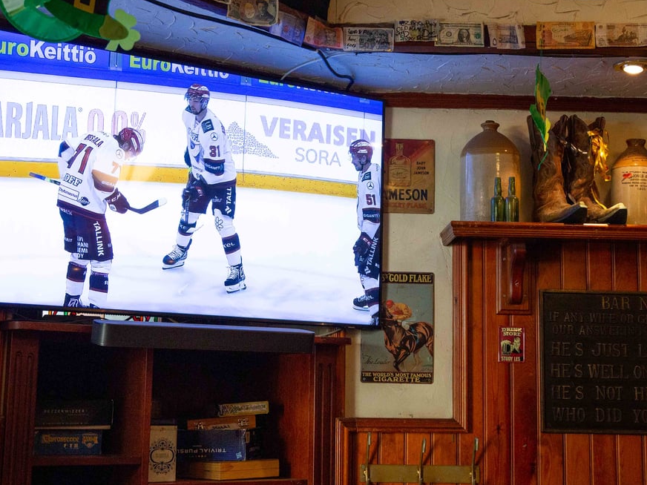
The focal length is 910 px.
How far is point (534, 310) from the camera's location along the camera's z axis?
3288mm

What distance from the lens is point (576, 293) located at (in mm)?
3287

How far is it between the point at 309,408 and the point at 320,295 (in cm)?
40

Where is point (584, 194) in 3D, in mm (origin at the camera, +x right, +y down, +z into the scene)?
(956, -175, 3301)

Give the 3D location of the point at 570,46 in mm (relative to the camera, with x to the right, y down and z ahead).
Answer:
(829, -659, 3016)

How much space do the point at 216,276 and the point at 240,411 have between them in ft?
1.55

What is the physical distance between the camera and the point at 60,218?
2.91 meters

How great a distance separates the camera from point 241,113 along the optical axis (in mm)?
3202

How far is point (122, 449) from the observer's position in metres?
2.93

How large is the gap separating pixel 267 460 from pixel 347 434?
0.30 metres

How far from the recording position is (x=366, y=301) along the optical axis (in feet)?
10.8

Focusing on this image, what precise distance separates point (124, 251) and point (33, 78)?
62 cm

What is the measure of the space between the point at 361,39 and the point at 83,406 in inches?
58.6

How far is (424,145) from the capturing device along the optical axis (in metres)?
3.47

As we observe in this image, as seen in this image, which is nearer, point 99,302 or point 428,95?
point 99,302

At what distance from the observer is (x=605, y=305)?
3280 millimetres

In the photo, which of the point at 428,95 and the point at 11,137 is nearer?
the point at 11,137

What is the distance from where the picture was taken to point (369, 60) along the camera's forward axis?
10.4 feet

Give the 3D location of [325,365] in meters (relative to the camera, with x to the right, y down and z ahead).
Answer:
(0.01, 0.43, 3.20)

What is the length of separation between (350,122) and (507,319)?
3.02 feet
